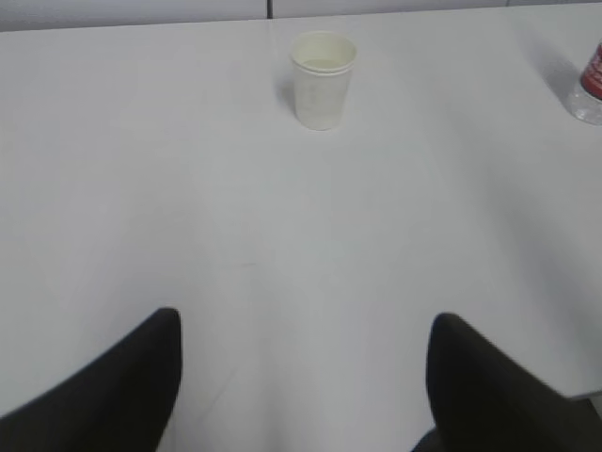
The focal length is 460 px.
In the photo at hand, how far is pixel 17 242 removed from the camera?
40.6cm

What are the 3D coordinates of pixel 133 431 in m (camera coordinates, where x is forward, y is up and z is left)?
(0.088, -0.041, 0.032)

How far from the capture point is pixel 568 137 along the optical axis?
0.528 m

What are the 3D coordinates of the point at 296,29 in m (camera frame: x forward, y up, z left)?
(0.649, 0.252, 0.006)

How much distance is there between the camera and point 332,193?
46.0cm

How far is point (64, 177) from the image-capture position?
17.92 inches

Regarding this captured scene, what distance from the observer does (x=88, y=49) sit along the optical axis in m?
0.594

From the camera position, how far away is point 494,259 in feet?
1.370

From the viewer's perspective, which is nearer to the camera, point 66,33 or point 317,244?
point 317,244

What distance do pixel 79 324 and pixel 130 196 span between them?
0.132 m

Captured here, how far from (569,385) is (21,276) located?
17.30 inches

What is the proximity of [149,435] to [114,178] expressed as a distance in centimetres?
40.0

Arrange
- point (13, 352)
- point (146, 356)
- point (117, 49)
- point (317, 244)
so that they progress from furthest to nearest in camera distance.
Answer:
point (117, 49), point (317, 244), point (13, 352), point (146, 356)

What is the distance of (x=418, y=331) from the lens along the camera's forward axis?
1.214ft

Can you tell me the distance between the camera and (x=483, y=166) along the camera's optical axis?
1.618 ft

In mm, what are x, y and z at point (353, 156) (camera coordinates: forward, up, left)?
(494, 57, -56)

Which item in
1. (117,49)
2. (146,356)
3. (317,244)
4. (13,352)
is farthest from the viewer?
(117,49)

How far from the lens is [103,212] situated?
431 millimetres

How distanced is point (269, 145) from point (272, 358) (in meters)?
0.235

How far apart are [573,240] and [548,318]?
95mm

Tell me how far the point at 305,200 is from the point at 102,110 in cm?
25.7

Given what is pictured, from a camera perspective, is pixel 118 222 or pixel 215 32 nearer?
pixel 118 222

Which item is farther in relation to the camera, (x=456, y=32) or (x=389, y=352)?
(x=456, y=32)
